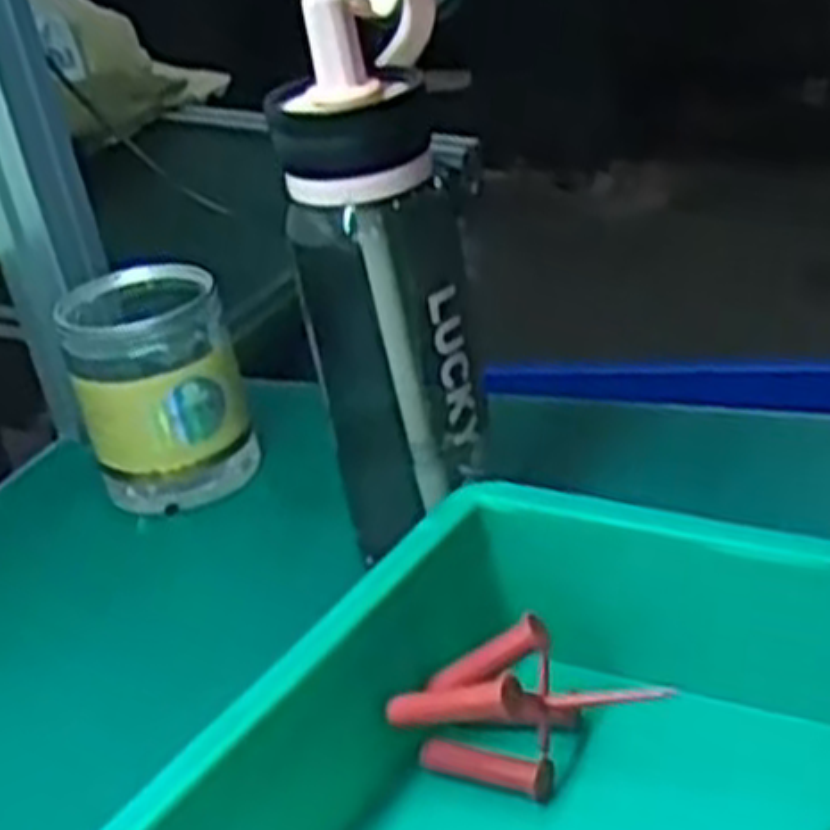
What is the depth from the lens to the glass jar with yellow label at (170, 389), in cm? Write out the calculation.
Edges: (123, 268), (192, 508)
True span parallel to the image plane ~ 13.6 cm
Span in the image = sqrt((192 - 123)**2 + (508 - 268)**2) = 250 px
Focal length ~ 1420 px
Depth = focal length * true span / span in the image = 1420 * 13.6 / 250 = 77.2 cm
